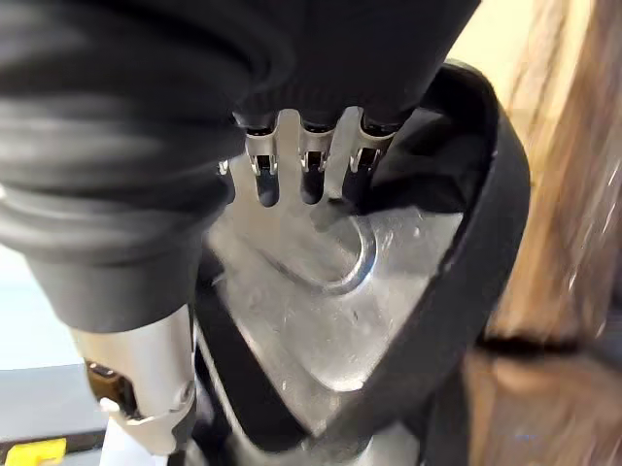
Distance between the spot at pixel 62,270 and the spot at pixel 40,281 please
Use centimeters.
0.8 cm
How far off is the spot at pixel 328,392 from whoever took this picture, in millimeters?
169 mm
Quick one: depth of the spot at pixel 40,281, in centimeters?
5.8 cm
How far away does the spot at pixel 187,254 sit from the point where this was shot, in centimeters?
6.5 cm
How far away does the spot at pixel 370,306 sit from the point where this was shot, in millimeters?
153 mm
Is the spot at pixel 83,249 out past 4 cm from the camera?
Yes
